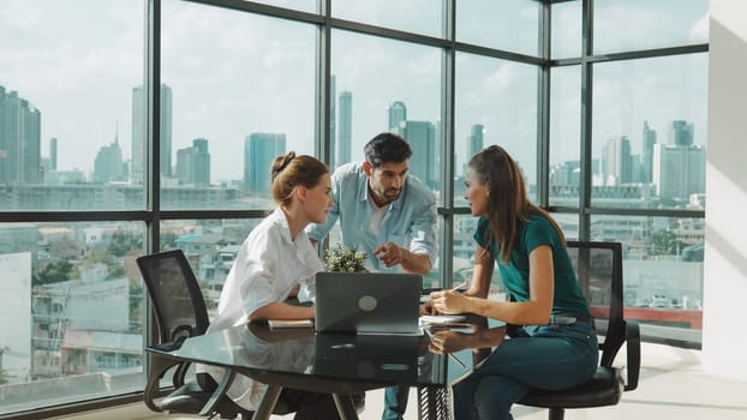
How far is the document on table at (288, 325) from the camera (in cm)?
278.3
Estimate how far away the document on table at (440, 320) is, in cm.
289.1
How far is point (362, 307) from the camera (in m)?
2.564
